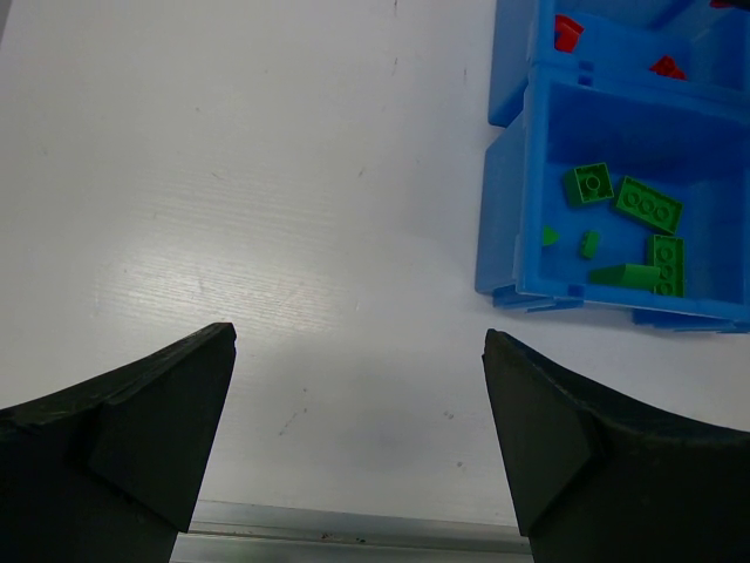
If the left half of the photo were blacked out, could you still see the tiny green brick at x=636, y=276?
Yes.
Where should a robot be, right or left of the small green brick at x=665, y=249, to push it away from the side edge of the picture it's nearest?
Right.
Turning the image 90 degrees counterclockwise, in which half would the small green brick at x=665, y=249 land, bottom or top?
Top.
